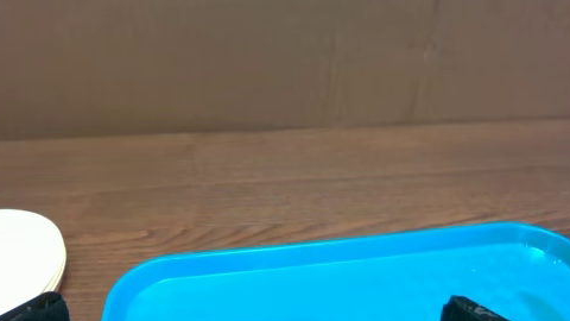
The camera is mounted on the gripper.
<question>Report the depth value at the surface at <353, 301>. (in mm) Just the number.</question>
<answer>311</answer>
<question>Estimate how far the cardboard wall at <253, 44> lies from the surface at <353, 301> in the physical scene. (in mm) Just the number.</question>
<answer>385</answer>
<question>Can you tell if the surface at <482, 238> is closer to the camera than the cardboard wall at <253, 44>? Return a boolean.</question>
<answer>True</answer>
<question>what depth is the surface at <353, 101> at
(in mm) Just the number.</question>
<answer>624</answer>
<question>Need depth of the surface at <305, 244> from the camera. (in mm) Just the number.</question>
<answer>349</answer>
<question>What's the z-distance of the surface at <568, 161> from the camera? (in mm) Just the number.</question>
<answer>545</answer>
<question>Straight-line distance, the surface at <539, 151> to the surface at <308, 0>? (in mm) Just the number.</question>
<answer>388</answer>
<question>From this vantage point, how far off is the surface at <308, 0>? (in mm) Just the number.</question>
<answer>537</answer>
